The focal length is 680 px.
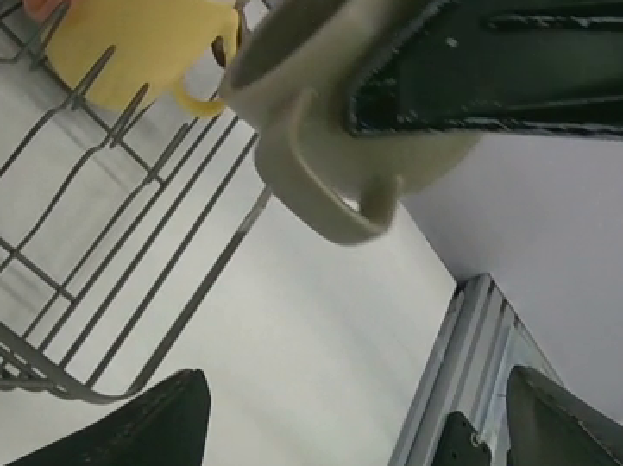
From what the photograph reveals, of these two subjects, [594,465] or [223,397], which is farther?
[223,397]

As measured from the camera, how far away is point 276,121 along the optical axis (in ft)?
0.502

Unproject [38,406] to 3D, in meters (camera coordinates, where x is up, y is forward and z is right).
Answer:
(-0.093, 0.360, -0.145)

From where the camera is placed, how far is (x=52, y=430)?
0.360 m

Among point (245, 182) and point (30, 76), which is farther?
point (245, 182)

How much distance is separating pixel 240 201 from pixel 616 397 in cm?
58.4

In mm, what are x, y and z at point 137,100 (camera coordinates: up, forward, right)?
(80, 429, -106)

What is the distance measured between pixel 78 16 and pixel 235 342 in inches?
8.92

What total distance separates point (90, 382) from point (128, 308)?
57 mm

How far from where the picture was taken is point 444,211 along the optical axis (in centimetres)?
76.9

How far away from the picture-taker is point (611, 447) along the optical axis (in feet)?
0.298

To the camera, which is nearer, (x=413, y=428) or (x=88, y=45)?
(x=88, y=45)

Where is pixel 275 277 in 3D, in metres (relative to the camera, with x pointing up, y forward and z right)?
(-0.035, 0.529, -0.028)

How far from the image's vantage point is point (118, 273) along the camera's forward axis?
1.399ft

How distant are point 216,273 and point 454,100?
0.268m

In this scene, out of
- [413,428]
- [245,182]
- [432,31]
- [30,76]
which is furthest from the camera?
[413,428]

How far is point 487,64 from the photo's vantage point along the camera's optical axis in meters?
0.148

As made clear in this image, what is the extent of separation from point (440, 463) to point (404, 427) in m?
0.046

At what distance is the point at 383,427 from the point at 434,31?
0.471m

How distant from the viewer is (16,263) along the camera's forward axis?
1.248 feet

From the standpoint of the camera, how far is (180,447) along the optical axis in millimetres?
126

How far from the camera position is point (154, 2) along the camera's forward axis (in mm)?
378

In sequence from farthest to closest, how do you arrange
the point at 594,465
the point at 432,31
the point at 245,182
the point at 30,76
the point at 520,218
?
the point at 520,218
the point at 245,182
the point at 30,76
the point at 432,31
the point at 594,465
